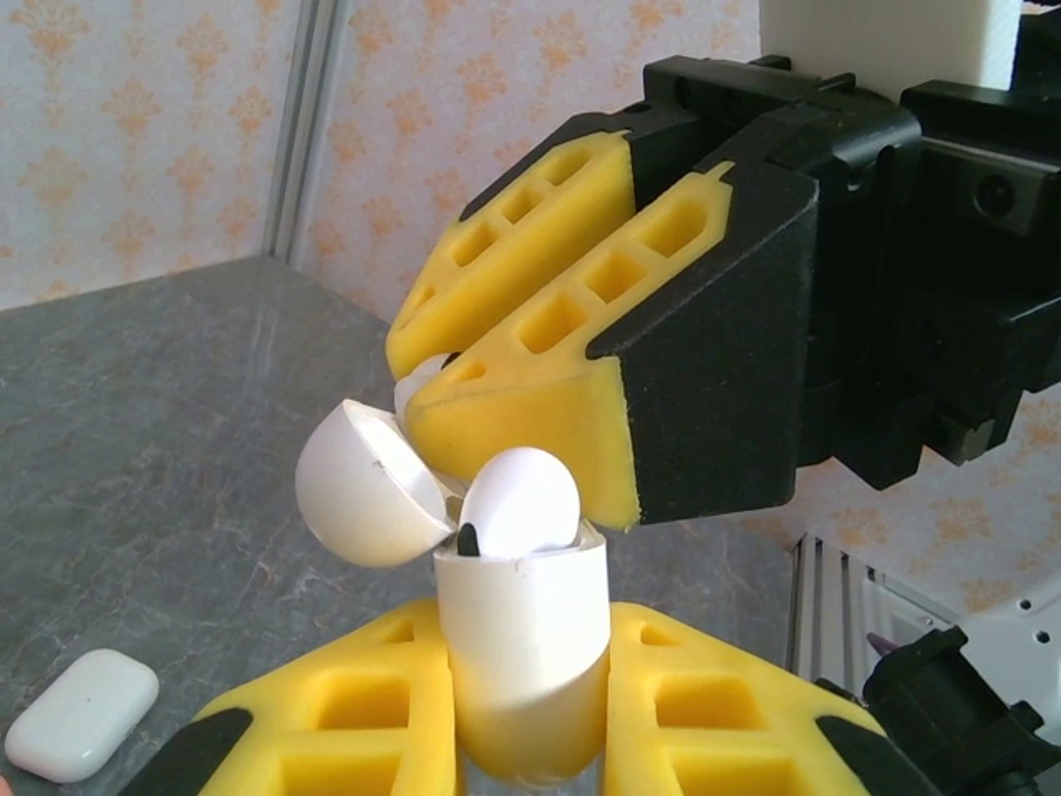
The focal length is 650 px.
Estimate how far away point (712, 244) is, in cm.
9.1
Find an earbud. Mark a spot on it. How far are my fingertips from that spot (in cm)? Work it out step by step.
Where the fingertips would meet: at (530, 641), depth ≈ 9.4 cm
Earbud: at (521, 509), depth ≈ 7.8 cm
Ahead = object depth - fingertip depth = 7.8 - 9.4 = -1.6 cm
Right of the fingertips ≈ -0.1 cm
Down from the fingertips ≈ -2.1 cm
Total distance = √(ahead² + right² + down²) = √((-1.6)² + (-0.1)² + (-2.1)²) = 2.6 cm
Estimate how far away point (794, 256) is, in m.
0.09
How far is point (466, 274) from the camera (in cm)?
12.5
